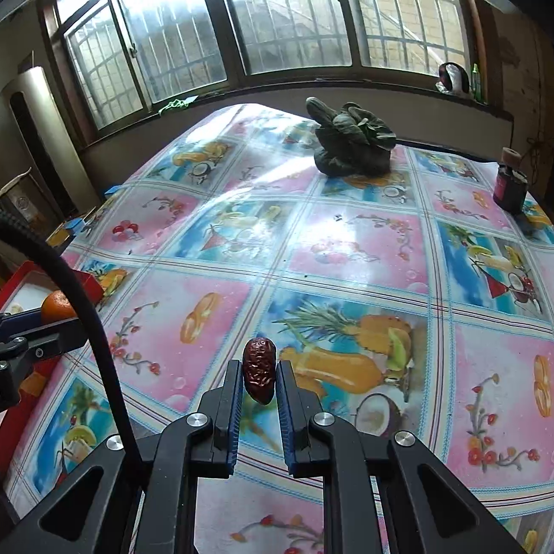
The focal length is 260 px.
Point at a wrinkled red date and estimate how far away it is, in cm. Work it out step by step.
Position in the image: (258, 370)
Endpoints: (257, 402), (259, 337)
Size in the image = √((259 - 257)² + (402 - 337)²) = 65 px
Real size ≈ 3.2 cm
Depth = focal length · real size / size in the image = 260 · 3.2 / 65 = 12.8 cm
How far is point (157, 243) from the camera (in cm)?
32.2
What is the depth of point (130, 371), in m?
0.199
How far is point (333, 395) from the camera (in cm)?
15.6
